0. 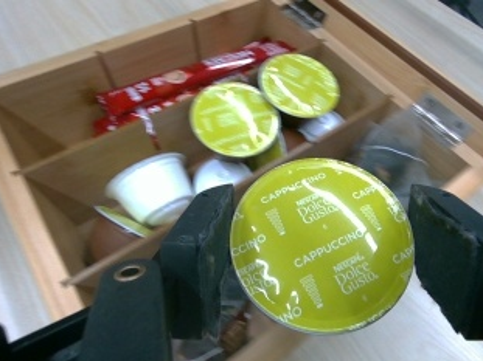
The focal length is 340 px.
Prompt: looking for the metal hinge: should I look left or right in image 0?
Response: Right.

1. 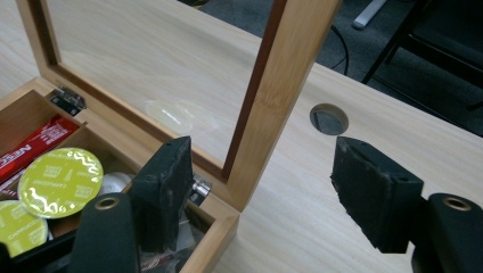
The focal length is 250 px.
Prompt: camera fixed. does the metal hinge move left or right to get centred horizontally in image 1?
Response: Right.

